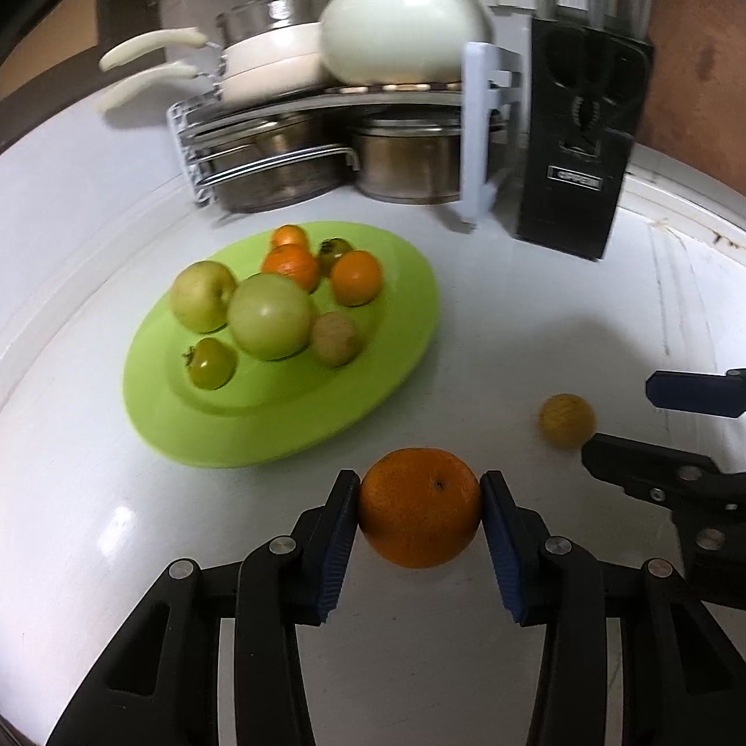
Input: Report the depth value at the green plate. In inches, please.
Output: 6.6
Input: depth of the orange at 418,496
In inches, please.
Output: 3.9
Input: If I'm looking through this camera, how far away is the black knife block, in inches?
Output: 7.2
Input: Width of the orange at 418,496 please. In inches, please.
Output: 1.5
